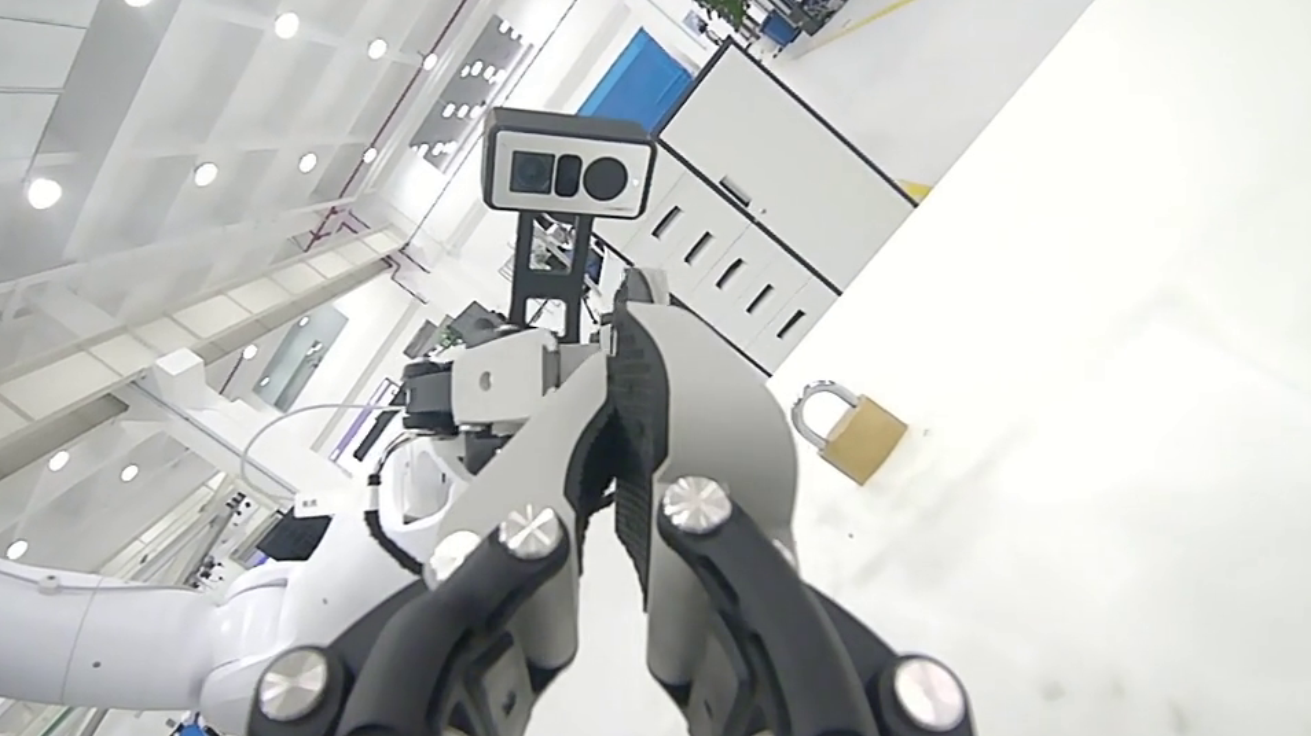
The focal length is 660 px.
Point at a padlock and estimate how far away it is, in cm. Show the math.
Position in the image: (867, 434)
Opposite edges: (821, 456), (863, 398)
Span in the image = √((863 − 821)² + (456 − 398)²) = 72 px
True span ≈ 3.9 cm
Depth = focal length × true span / span in the image = 660 × 3.9 / 72 = 35.8 cm
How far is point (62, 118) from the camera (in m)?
2.99
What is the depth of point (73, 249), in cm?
351.4
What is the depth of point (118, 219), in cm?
367.6
